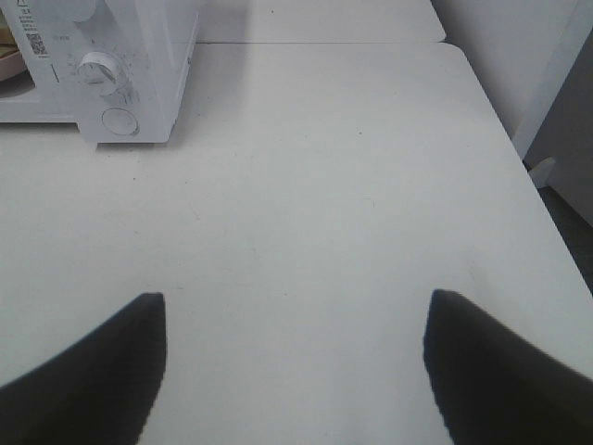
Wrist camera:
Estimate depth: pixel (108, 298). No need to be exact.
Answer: 40 centimetres
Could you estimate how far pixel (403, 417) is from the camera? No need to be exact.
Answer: 34 centimetres
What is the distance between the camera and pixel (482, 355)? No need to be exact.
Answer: 9 centimetres
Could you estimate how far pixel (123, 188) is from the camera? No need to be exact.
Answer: 49 centimetres
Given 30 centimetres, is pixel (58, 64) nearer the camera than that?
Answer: no
